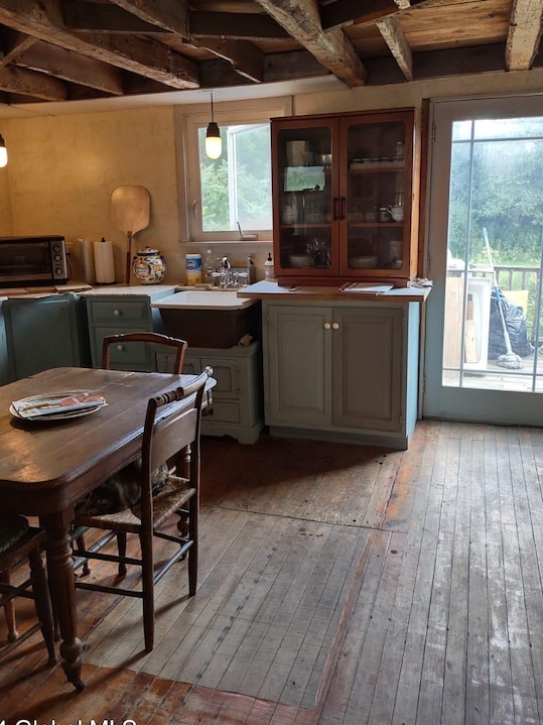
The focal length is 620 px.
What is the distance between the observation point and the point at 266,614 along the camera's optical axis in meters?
2.21

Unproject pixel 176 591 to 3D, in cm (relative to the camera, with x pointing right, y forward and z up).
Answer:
(-36, 234, -86)

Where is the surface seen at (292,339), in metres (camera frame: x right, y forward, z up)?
(0.12, 3.66, 0.14)

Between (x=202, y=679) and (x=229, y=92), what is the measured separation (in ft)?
10.8

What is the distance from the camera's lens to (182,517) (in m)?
2.46

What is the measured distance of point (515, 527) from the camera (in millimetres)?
2762

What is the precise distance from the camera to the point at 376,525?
2.80 meters

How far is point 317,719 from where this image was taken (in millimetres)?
1768

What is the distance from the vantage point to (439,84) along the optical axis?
3.65 m

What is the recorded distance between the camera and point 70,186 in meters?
4.56

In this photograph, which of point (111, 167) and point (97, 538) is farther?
point (111, 167)

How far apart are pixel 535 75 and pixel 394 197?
1019 millimetres

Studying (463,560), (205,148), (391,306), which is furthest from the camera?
(205,148)

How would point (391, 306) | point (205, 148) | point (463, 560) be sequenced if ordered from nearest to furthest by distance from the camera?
point (463, 560) → point (391, 306) → point (205, 148)

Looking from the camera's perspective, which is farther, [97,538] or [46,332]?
[46,332]

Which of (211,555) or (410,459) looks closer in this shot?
(211,555)

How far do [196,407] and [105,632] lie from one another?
0.83 m

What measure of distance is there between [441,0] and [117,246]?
117 inches

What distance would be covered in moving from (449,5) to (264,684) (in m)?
2.75

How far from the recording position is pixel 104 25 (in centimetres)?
246

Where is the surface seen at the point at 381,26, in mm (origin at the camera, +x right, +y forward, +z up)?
(462, 2548, 1410)

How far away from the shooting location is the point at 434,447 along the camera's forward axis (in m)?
3.65

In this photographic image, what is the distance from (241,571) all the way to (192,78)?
8.87 feet
